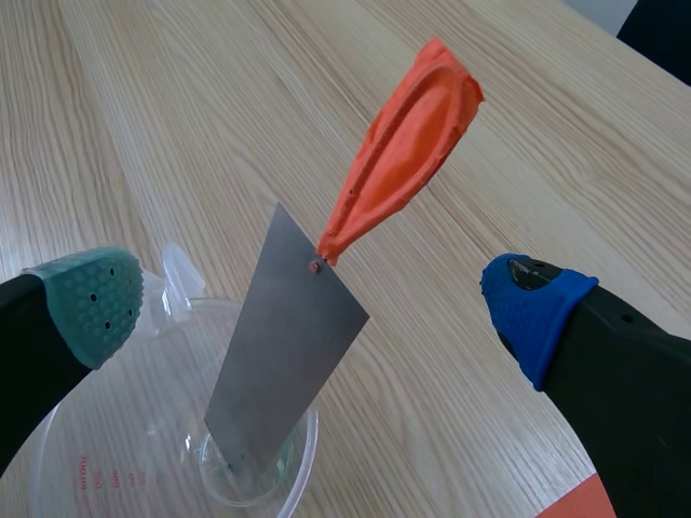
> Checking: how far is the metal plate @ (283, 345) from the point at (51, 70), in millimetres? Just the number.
395
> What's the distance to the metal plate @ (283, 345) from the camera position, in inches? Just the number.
5.5
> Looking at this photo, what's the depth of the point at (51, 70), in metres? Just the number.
0.374
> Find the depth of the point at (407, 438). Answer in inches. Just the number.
8.4
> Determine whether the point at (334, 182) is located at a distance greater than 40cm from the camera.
No
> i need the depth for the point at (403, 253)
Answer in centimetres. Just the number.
26.5
